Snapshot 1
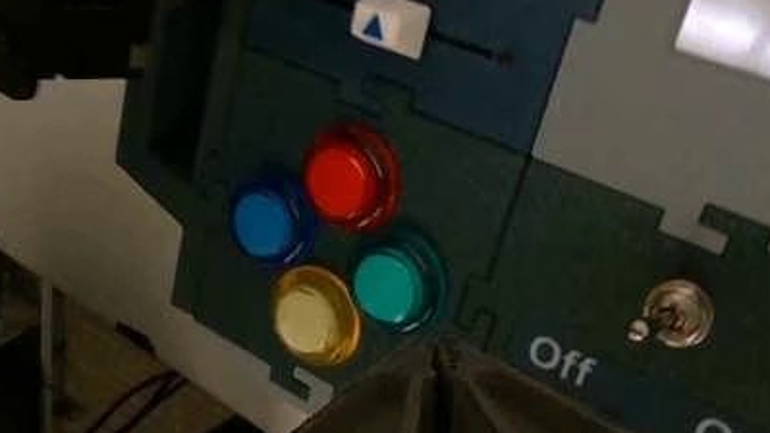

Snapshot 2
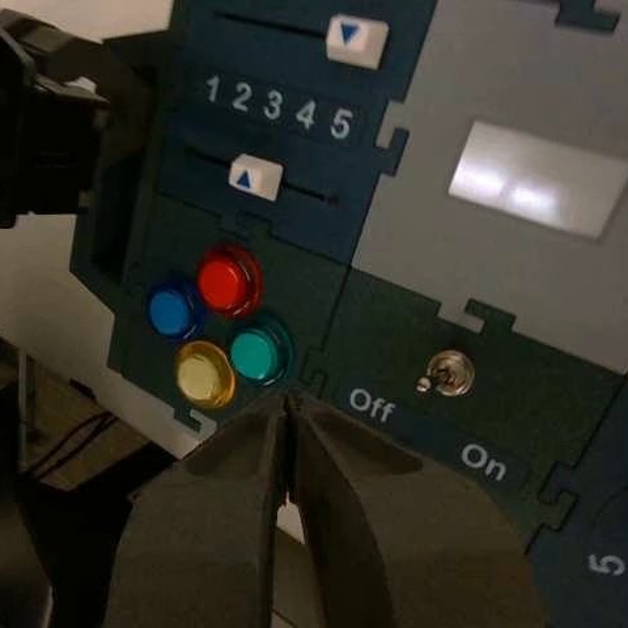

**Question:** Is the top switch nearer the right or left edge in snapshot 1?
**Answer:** Right.

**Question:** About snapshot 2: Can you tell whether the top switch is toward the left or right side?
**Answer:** Right.

